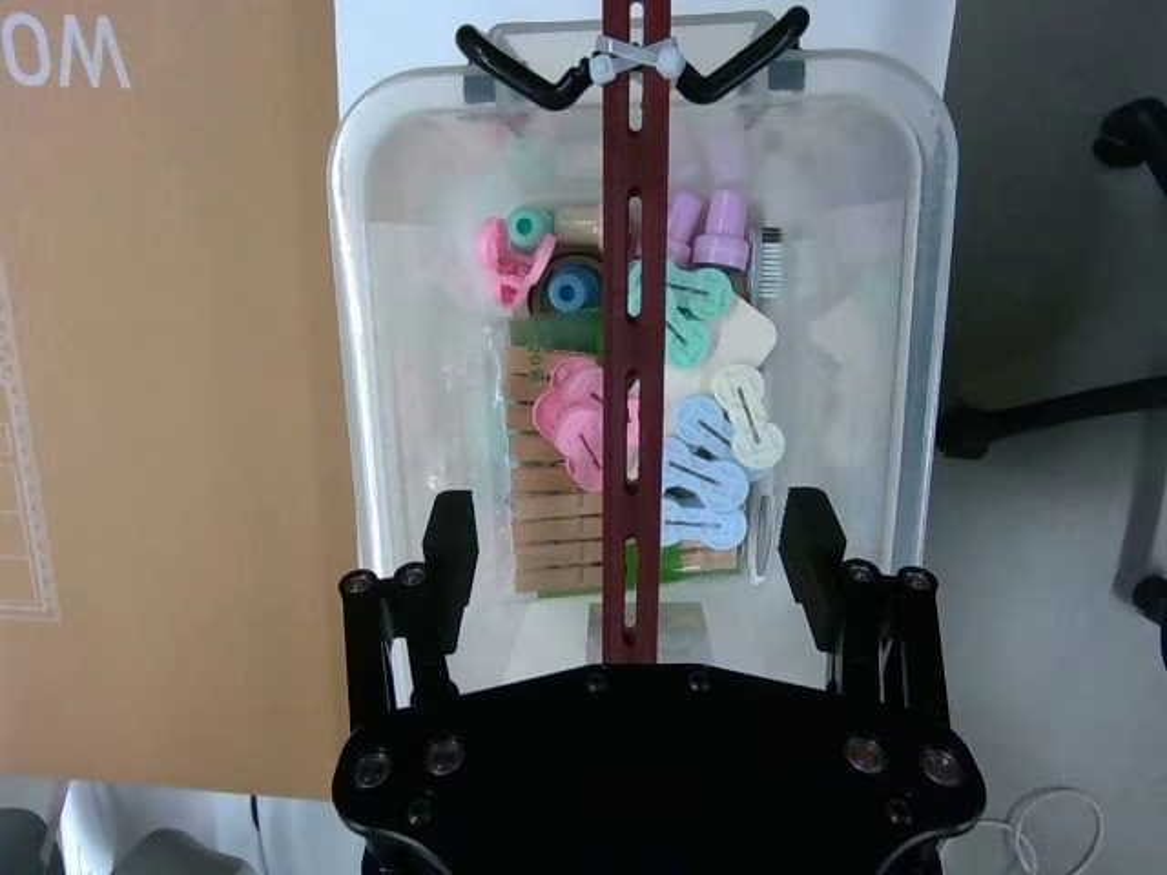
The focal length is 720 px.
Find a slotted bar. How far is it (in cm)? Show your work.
Position in the image: (633, 154)
Edge pixels: (605, 365), (663, 365)
Size in the image = 663 - 605 = 58 px
Physical size ~ 1.7 cm
Depth = focal length * physical size / size in the image = 720 * 1.7 / 58 = 21.1 cm
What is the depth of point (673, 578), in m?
0.40
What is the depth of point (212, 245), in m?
0.42
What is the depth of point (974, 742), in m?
1.06
